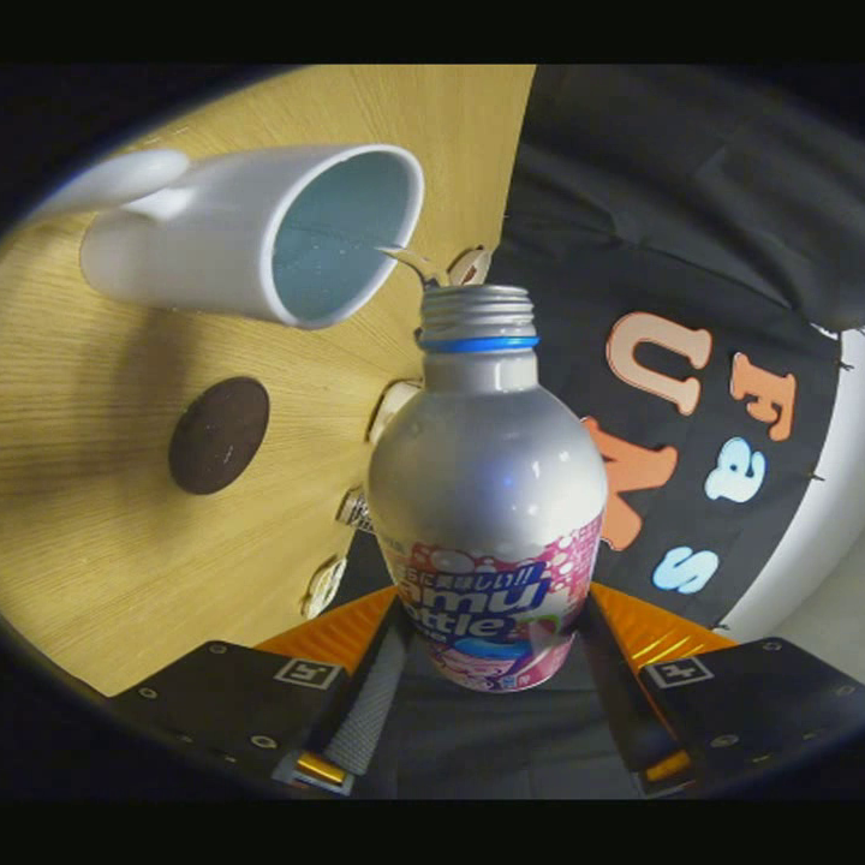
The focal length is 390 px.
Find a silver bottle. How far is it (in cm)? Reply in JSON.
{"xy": [487, 481], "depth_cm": 8.6}
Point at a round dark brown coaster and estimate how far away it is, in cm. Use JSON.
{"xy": [220, 435], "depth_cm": 21.7}
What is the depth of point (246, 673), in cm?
6.5
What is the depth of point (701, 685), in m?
0.06
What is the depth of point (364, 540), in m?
0.85
